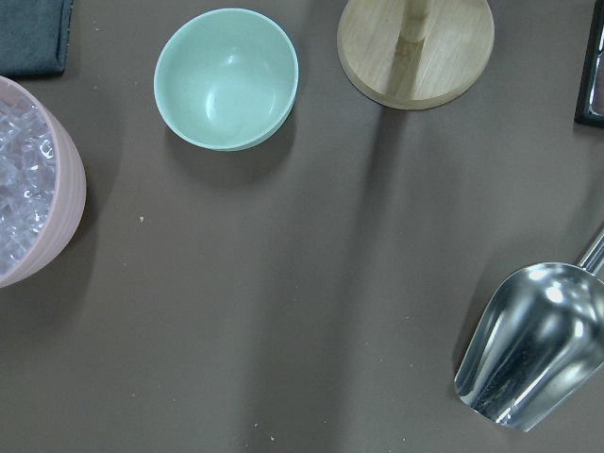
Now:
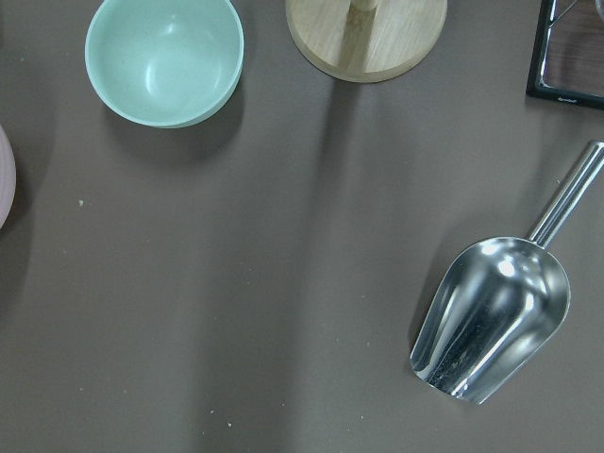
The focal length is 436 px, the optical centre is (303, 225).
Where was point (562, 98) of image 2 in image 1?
out of view
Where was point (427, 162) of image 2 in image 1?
[473, 187]
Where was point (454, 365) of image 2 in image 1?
[499, 392]
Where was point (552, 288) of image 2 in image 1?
[602, 316]
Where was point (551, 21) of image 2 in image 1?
[600, 50]
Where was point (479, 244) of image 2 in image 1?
[526, 269]
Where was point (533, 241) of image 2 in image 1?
[583, 267]
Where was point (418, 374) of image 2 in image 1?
[462, 398]
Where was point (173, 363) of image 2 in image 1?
[220, 375]
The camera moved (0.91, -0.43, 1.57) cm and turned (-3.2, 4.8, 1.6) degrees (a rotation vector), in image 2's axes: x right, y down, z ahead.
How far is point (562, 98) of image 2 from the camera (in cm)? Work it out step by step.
Match in image 1: out of view, so can't triangulate
Depth: about 39.4 cm
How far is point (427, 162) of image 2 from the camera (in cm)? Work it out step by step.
Match in image 1: (473, 187)
Lens distortion: small
Corrected for the turn = (473, 187) rotated by (3.2, -4.8, -1.6) degrees = (432, 160)
Parallax in x = 432 - 427 = 5 px, too small to triangulate
Depth: about 40.1 cm
